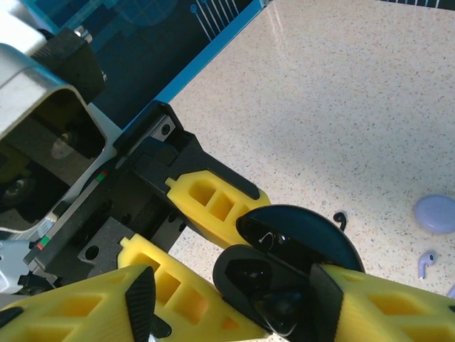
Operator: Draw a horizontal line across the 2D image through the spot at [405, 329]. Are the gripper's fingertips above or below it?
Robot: Above
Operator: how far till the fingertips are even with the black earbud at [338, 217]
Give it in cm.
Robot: 25.7 cm
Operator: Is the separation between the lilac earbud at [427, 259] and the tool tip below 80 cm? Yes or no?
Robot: Yes
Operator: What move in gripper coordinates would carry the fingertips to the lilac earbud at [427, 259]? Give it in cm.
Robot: Right: 23.1 cm, down: 16.0 cm, forward: 17.8 cm
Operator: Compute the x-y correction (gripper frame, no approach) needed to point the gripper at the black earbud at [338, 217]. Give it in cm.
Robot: Right: 15.3 cm, down: 15.6 cm
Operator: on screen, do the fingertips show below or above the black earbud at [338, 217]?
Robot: Below
